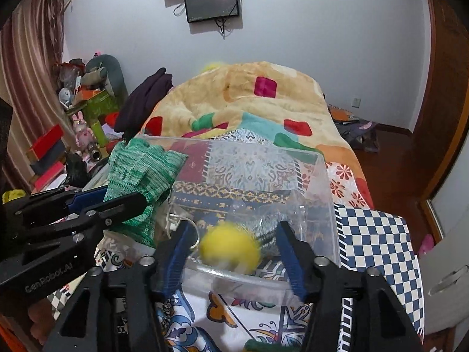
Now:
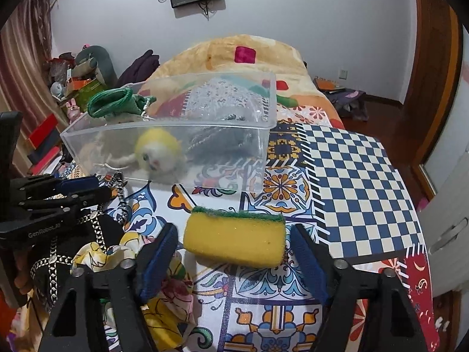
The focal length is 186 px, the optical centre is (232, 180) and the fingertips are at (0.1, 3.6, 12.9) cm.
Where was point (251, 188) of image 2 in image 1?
[291, 302]
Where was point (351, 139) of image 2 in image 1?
[382, 224]
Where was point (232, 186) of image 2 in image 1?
[272, 299]
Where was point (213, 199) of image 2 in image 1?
[254, 313]
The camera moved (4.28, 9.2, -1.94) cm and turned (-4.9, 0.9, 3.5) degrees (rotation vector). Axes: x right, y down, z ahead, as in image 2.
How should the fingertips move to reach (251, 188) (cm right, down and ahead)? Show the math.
In image 1: (291, 302)
Lens distortion: too large to triangulate
Estimated depth ≈ 16.6 cm
Right of the camera = (x - centre x) × depth / focal length = (251 - 232) × 16.6 / 186 = 1.7 cm
Down from the camera = (y - centre y) × depth / focal length = (188 - 180) × 16.6 / 186 = 0.7 cm
Offset = (right, down, depth) - fingertips = (1.7, 0.7, 16.6) - (0.1, 3.6, 12.9) = (1.6, -2.9, 3.7) cm
Between the fingers? no
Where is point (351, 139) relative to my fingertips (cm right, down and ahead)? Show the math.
In image 1: (382, 224)
Lens distortion: too large to triangulate
Estimated depth ≈ 22.1 cm
Right of the camera ≈ 17.1 cm
Down from the camera ≈ -6.0 cm
Offset = (right, down, depth) - fingertips = (17.1, -6.0, 22.1) - (0.1, 3.6, 12.9) = (17.0, -9.6, 9.2) cm
Between the fingers? no
